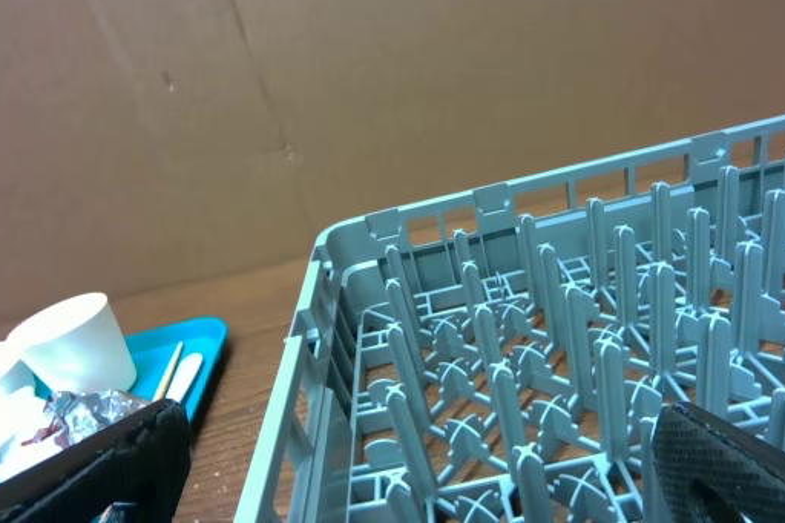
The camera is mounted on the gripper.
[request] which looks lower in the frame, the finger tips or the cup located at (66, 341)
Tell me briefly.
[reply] The finger tips are lower in the frame.
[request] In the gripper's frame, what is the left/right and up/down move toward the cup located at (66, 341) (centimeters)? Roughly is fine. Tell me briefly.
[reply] It's 28cm left and 16cm down in the gripper's frame.
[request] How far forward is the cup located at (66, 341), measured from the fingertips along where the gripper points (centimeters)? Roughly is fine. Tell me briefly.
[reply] I'd say 25cm.
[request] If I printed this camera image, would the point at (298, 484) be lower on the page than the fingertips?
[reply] Yes.
